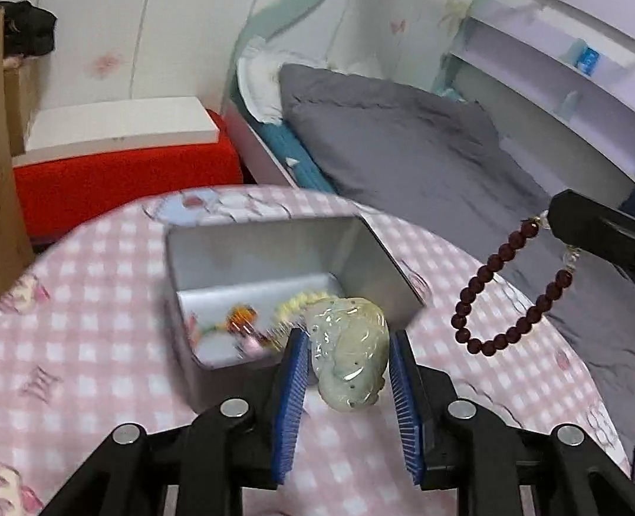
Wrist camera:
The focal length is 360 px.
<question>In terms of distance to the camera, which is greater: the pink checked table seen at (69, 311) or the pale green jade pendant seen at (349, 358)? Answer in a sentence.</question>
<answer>When the pink checked table seen at (69, 311) and the pale green jade pendant seen at (349, 358) are compared by camera distance, the farther is the pink checked table.</answer>
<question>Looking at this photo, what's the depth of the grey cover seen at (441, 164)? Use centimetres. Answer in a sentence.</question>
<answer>Looking through the camera, the grey cover seen at (441, 164) is about 109.1 cm away.</answer>
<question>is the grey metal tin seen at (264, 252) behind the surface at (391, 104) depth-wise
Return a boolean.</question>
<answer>False</answer>
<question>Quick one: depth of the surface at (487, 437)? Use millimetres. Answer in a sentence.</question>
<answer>From the viewpoint of this photo, the surface at (487, 437) is 66 mm away.</answer>
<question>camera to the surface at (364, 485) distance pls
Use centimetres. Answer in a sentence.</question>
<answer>From where the picture was taken, the surface at (364, 485) is about 18.9 cm away.</answer>
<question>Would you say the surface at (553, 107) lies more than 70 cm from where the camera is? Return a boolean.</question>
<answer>True</answer>
